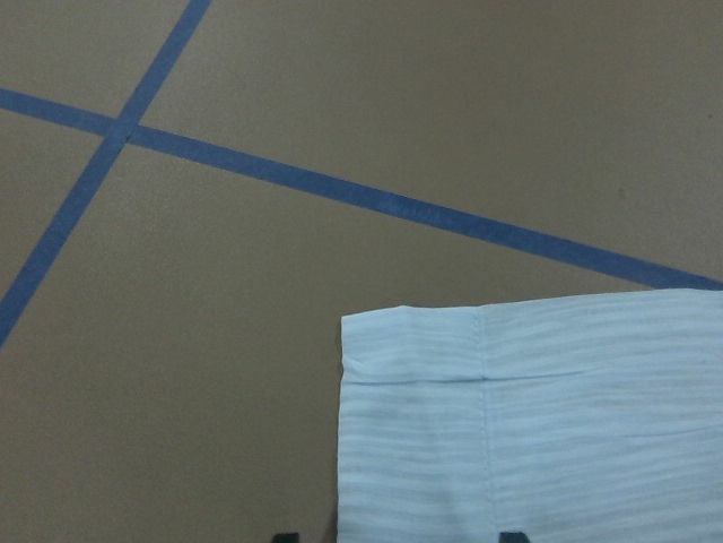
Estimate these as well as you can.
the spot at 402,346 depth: 18.3 centimetres
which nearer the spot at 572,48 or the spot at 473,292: the spot at 473,292
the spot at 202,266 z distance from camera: 19.8 centimetres
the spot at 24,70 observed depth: 23.8 centimetres
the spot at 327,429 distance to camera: 17.3 centimetres
